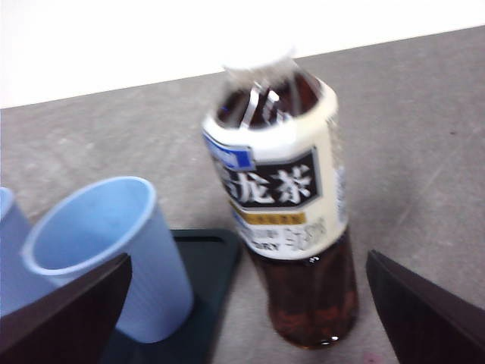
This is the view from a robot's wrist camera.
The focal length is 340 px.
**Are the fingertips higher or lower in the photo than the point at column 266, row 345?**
Higher.

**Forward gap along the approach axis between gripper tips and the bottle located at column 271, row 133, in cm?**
Approx. 1.5 centimeters.

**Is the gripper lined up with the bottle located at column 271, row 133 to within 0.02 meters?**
No.

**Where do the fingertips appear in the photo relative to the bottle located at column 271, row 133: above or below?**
Below.

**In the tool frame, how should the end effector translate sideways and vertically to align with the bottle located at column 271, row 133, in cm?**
Right by 0.7 centimeters and up by 4.4 centimeters.

